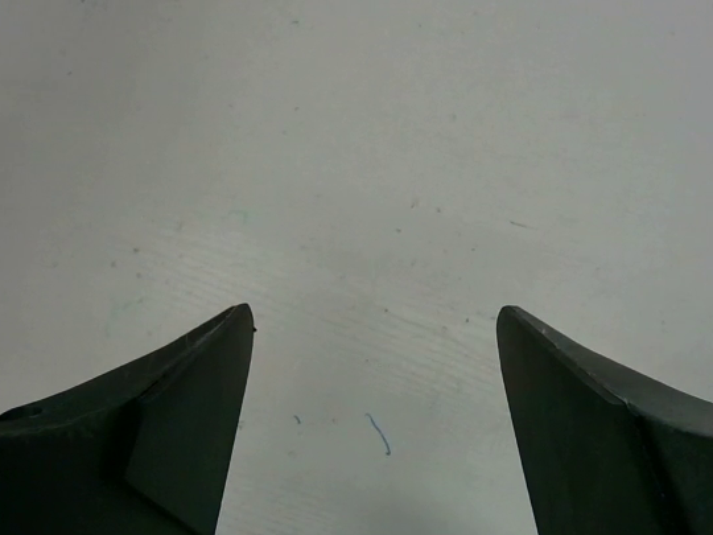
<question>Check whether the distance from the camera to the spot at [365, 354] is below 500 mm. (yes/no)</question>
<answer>yes</answer>
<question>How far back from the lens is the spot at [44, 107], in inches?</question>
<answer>About 13.9 in.</answer>
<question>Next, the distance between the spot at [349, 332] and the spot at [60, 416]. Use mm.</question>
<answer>Around 224 mm.</answer>
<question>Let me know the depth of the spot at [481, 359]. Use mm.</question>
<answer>284 mm, roughly.</answer>
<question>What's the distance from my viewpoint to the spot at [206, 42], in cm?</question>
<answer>About 35.9 cm from the camera.</answer>
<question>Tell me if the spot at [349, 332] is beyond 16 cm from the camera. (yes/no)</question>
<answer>yes</answer>
